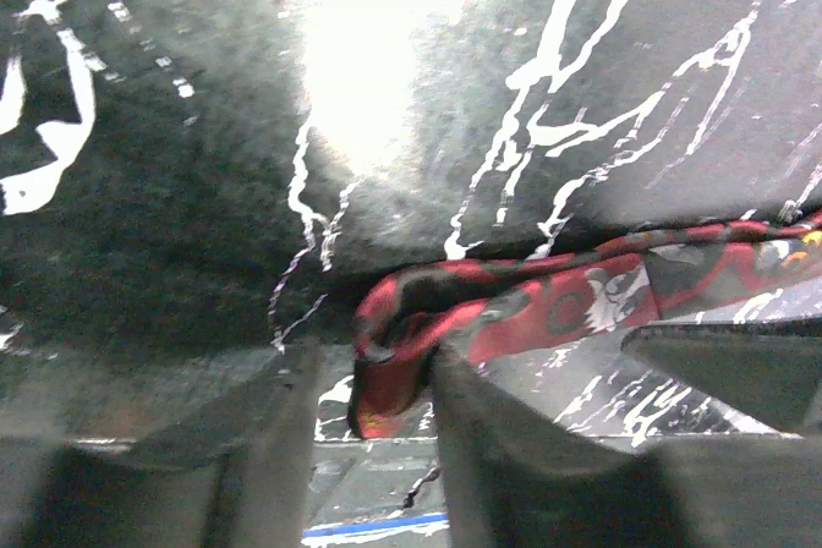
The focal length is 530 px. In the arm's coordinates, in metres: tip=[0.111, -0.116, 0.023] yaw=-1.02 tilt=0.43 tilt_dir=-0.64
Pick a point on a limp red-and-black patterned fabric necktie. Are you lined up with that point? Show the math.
Limp red-and-black patterned fabric necktie: at (500, 306)
Spot straight below the gripper: (373, 349)
Error right in the picture ~ 0.040 m
Error up in the picture ~ 0.004 m
Picture right, in the arm's axes = (cos(yaw), sin(yaw)) = (cos(-1.02), sin(-1.02)) = (0.523, -0.852)
Picture up, in the arm's axes = (-sin(yaw), cos(yaw)) = (0.852, 0.523)
Move = error right * picture right + error up * picture up = 0.040 * (0.523, -0.852) + 0.004 * (0.852, 0.523) = (0.024, -0.032) m
New position = tip + move = (0.111, -0.116) + (0.024, -0.032) = (0.135, -0.148) m
Length of the move = sqrt(0.024**2 + (-0.032)**2) = 0.040 m
Lined up (within 0.02 m)? 0.040 >= 0.02, so no
